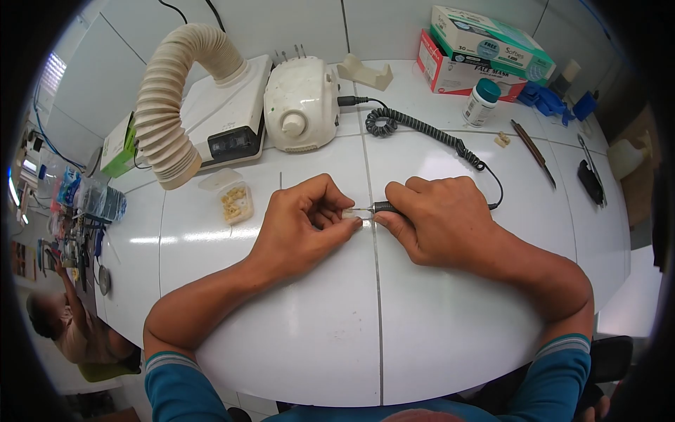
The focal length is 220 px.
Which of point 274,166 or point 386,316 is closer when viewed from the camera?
point 386,316

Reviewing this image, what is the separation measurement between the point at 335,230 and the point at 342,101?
0.197 metres

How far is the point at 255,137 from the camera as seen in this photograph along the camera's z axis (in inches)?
10.83

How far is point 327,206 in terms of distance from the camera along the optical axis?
10.33 inches

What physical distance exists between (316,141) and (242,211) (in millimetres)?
148

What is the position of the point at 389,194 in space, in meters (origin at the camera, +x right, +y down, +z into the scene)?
(0.058, -0.026, 0.237)

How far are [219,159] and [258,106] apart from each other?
0.326ft

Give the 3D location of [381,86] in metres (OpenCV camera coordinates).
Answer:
(0.075, -0.225, 0.315)

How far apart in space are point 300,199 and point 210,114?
0.230 m

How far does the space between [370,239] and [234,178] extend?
21.0cm

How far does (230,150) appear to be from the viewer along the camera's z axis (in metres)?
0.273

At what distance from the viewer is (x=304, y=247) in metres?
0.216

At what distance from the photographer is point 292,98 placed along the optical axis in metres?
0.246

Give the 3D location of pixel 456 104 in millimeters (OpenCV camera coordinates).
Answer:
(207, -199, 299)

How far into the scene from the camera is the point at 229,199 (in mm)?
299

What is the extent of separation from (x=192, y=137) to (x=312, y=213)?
0.234 m

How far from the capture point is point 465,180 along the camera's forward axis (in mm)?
208

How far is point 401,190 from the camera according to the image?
226 millimetres

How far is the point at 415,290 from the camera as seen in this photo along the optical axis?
0.819ft
